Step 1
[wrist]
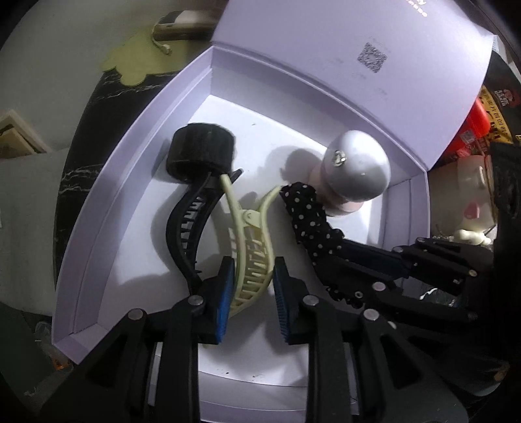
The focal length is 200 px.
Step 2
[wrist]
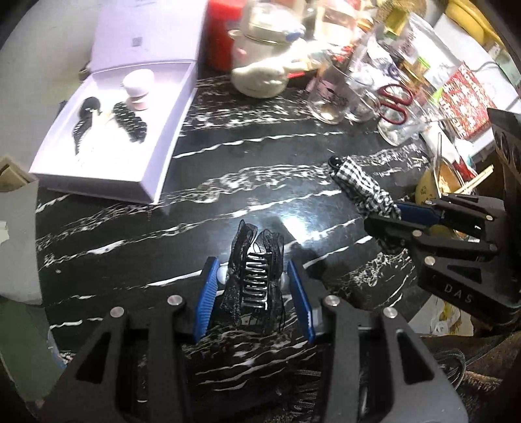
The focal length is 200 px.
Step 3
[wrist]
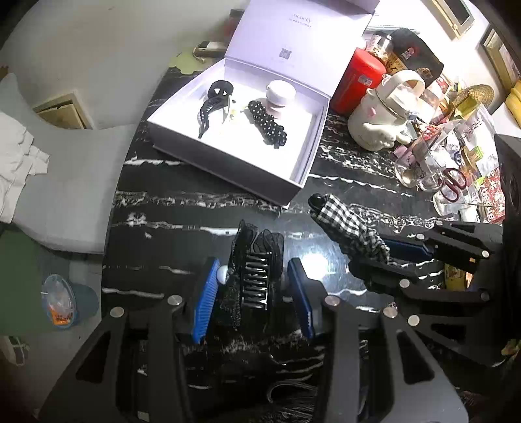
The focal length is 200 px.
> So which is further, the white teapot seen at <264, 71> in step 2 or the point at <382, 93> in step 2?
The point at <382, 93> in step 2.
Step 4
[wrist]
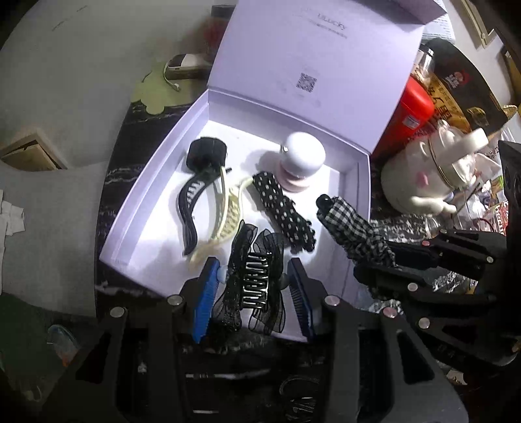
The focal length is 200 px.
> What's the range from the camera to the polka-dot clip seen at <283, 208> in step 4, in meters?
0.209 m.
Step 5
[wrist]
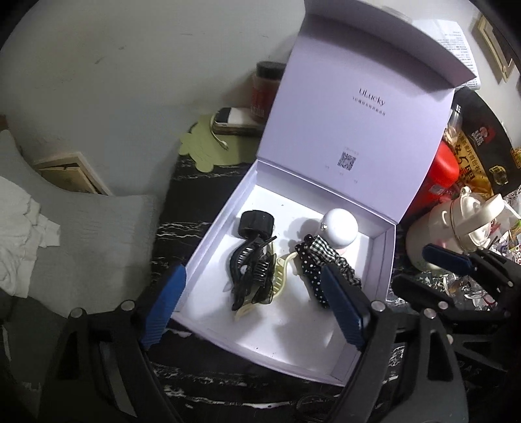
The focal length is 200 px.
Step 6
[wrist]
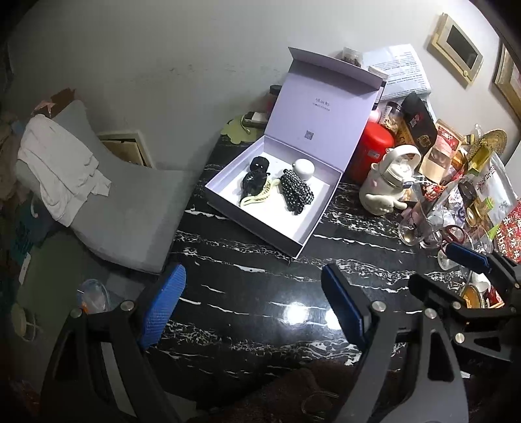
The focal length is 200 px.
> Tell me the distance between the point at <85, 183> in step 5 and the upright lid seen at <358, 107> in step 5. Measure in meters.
0.855 m.
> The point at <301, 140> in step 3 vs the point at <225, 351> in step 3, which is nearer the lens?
The point at <225, 351> in step 3.
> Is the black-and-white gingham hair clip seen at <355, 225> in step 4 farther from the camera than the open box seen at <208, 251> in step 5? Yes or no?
No.
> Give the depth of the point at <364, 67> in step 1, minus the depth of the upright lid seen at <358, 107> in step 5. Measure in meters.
-0.092 m.
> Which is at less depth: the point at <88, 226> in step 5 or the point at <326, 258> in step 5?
The point at <326, 258> in step 5.
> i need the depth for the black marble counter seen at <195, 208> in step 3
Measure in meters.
0.254 m.
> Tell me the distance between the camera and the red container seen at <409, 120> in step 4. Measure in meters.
0.196 m.
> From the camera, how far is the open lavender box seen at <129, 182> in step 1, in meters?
0.103 m.
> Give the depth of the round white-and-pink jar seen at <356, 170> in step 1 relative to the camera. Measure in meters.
0.110 m.
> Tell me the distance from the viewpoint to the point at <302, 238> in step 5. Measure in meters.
0.276 m.
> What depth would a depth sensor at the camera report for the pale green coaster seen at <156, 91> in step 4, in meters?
0.273 m.
